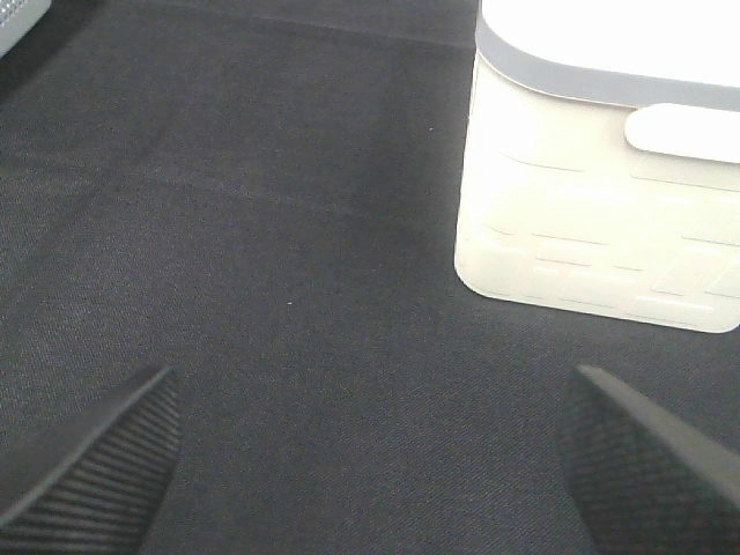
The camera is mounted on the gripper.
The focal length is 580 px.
Of the point at column 127, row 248 and the point at column 235, row 375, nearest the camera position is the point at column 235, row 375.
In the real scene, the point at column 65, row 125 and the point at column 79, row 400 are separated by 11.2 inches, point to point.
The point at column 65, row 125 sits 21.1 inches from the camera.
